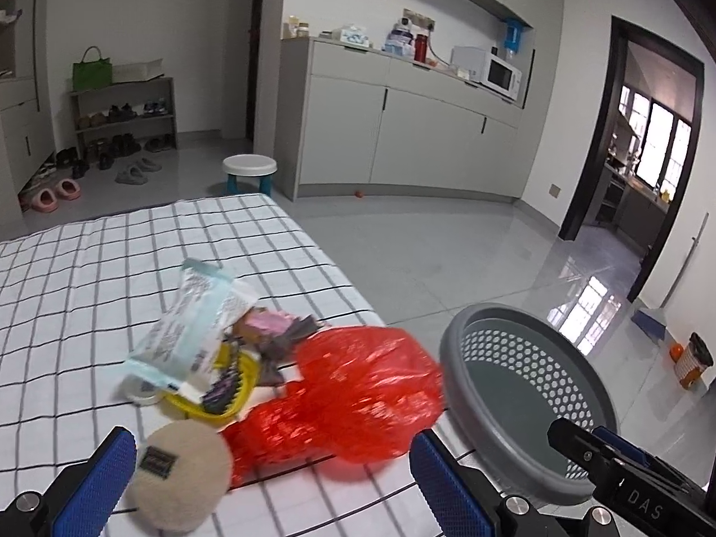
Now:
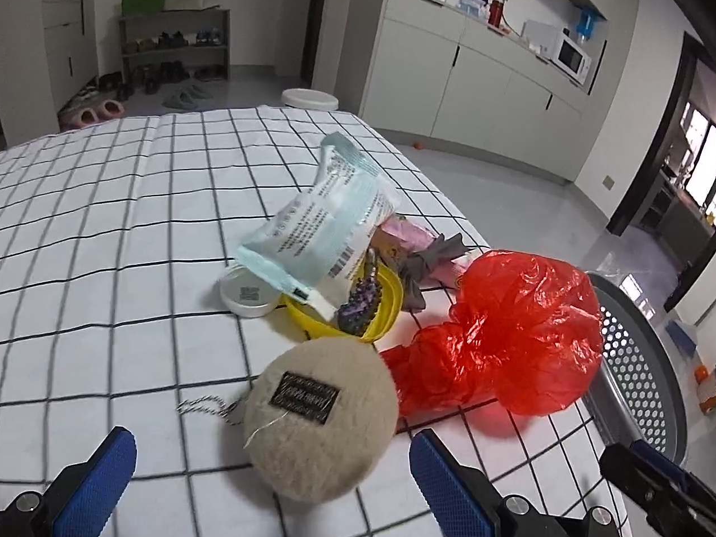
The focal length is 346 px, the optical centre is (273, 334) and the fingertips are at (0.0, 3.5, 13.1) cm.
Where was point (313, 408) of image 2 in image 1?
[160, 469]
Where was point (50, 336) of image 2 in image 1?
[15, 424]
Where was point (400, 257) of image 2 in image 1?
[264, 342]
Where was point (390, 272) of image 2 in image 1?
[250, 358]
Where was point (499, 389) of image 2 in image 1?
[324, 446]
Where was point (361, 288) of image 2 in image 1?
[222, 377]
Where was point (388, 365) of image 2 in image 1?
[226, 436]
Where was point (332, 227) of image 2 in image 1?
[188, 337]
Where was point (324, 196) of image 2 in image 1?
[181, 313]
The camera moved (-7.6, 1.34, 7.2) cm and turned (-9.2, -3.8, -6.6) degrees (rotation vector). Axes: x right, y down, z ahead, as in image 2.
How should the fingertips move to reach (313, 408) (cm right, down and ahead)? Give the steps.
Match in image 1: (160, 469)
Lens distortion: too large to triangulate
Depth ≈ 12.9 cm
Right of the camera = (x − centre x) × depth ÷ focal length = (313 − 273) × 12.9 ÷ 346 = 1.5 cm
Down from the camera = (y − centre y) × depth ÷ focal length = (408 − 334) × 12.9 ÷ 346 = 2.8 cm
Offset = (right, down, depth) − fingertips = (1.5, 2.8, 12.9) − (0.0, 3.5, 13.1) = (1.5, -0.7, -0.2) cm
Between the fingers? yes
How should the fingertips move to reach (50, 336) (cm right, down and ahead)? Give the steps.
Match in image 1: (15, 424)
Lens distortion: too large to triangulate
Depth ≈ 18.3 cm
Right of the camera ≈ -13.9 cm
Down from the camera ≈ 0.1 cm
Offset = (right, down, depth) − fingertips = (-13.9, 0.1, 18.3) − (0.0, 3.5, 13.1) = (-13.9, -3.4, 5.2) cm
Between the fingers? no
